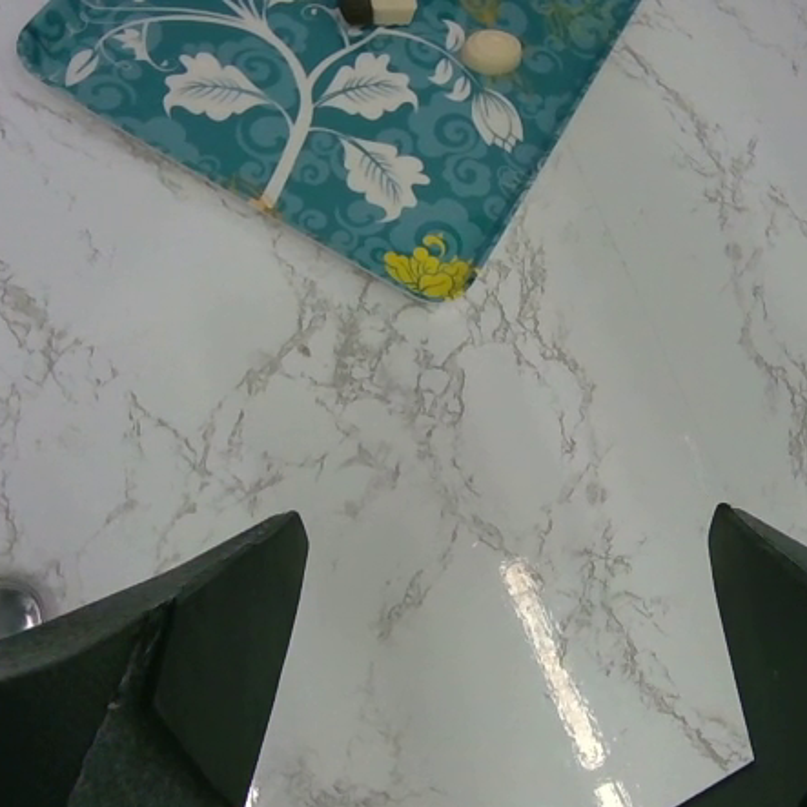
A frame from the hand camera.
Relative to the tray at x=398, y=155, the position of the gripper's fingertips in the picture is lower.
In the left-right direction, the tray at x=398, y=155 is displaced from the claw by 6.4 cm to the left.
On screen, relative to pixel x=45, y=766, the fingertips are higher.
